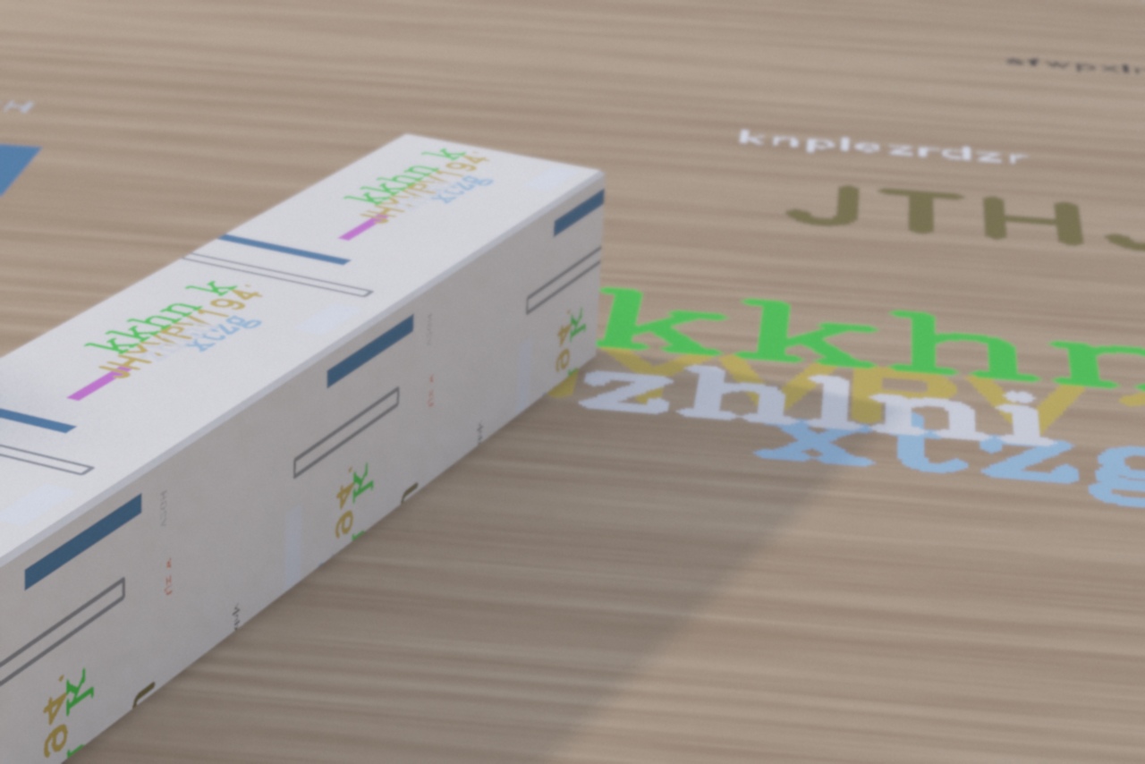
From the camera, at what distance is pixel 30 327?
60.6 centimetres

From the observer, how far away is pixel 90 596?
44.8cm

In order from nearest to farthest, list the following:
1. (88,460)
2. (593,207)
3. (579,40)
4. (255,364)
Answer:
(88,460) < (255,364) < (593,207) < (579,40)

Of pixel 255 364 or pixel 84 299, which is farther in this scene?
pixel 84 299

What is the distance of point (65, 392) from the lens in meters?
0.480

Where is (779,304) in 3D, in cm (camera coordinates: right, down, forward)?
(4.1, -1.5, 63.8)

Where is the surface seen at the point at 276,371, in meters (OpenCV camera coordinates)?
(-0.045, -0.002, 0.491)

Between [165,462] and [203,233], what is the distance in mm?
205

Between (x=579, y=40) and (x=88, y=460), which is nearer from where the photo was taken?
(x=88, y=460)

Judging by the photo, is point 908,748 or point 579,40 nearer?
point 908,748

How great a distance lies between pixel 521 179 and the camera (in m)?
0.584

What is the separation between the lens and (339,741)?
0.461 meters

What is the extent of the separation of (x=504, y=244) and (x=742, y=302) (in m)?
0.094

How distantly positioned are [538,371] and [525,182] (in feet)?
0.113

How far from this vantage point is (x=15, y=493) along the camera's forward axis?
445 millimetres

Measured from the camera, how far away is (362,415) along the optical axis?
1.696ft

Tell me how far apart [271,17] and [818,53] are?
13.9 centimetres

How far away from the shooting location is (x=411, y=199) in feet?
1.871

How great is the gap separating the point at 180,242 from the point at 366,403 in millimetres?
148

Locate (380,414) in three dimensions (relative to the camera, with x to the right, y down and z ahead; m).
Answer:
(-0.031, 0.005, 0.523)

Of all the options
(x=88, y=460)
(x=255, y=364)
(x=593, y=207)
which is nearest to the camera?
(x=88, y=460)

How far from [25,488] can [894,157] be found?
1.077ft

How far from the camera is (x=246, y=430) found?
0.481 m
